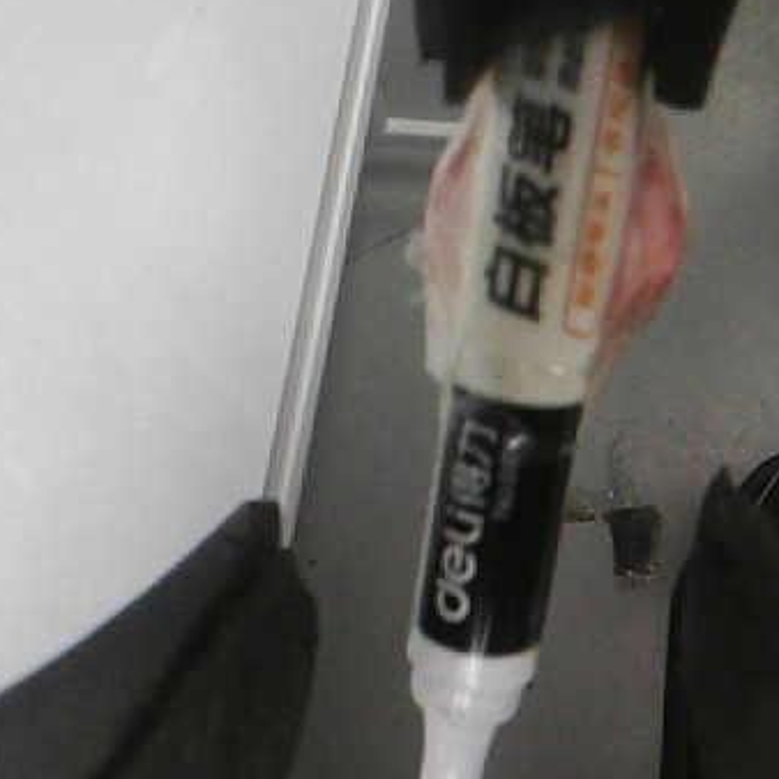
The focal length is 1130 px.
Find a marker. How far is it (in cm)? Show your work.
Pixel: (515, 328)
Edges: (424, 725), (564, 36)
Size in pixels = sqrt((564 - 424)^2 + (725 - 36)^2) = 703 px
Physical size: about 7.7 cm
Depth = focal length * physical size / size in pixels = 1130 * 7.7 / 703 = 12.4 cm
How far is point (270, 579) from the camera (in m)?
0.108
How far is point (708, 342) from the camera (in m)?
1.218
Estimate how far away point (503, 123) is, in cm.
11.3
